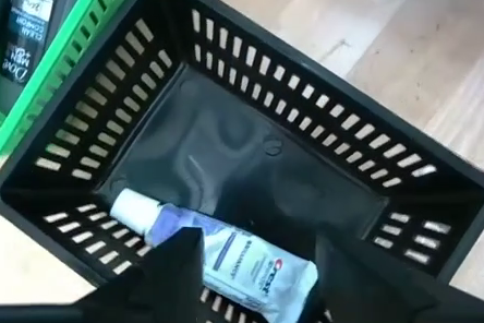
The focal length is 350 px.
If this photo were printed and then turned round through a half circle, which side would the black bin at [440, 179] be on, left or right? Left.
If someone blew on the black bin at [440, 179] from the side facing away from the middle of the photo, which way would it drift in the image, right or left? Left.
